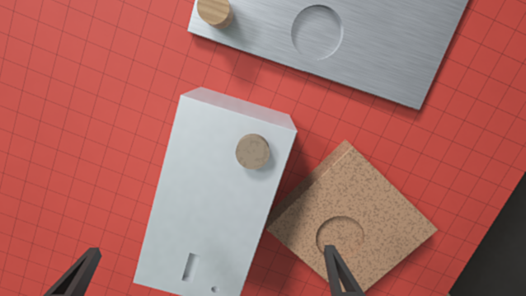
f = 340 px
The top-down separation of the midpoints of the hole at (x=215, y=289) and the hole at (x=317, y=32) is 16.3 centimeters.
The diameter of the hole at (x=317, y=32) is 3.3 centimeters.
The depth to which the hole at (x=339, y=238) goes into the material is 0.5 centimeters.
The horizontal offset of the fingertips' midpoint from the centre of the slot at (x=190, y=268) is 5.1 centimeters.
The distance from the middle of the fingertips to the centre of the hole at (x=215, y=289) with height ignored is 6.1 centimeters.
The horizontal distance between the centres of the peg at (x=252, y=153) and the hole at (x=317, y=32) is 7.5 centimeters.
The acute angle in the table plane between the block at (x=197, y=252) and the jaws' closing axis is 72°.
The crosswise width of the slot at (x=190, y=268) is 0.6 centimeters.
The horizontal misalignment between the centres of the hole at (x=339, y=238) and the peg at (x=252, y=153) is 9.5 centimeters.
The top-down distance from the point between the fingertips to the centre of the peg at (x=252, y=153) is 3.0 centimeters.
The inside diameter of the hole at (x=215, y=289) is 0.5 centimeters.
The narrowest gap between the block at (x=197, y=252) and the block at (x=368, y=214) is 0.8 centimeters.
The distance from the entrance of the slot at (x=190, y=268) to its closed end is 0.4 centimeters.
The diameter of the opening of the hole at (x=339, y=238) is 3.4 centimeters.
